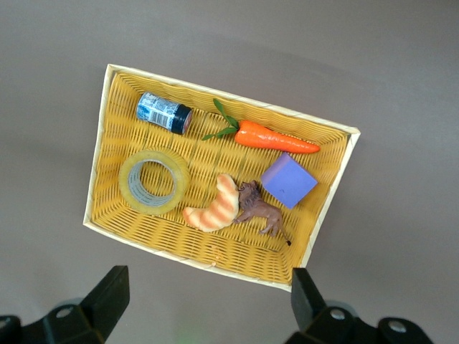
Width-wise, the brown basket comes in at 380 millimetres.
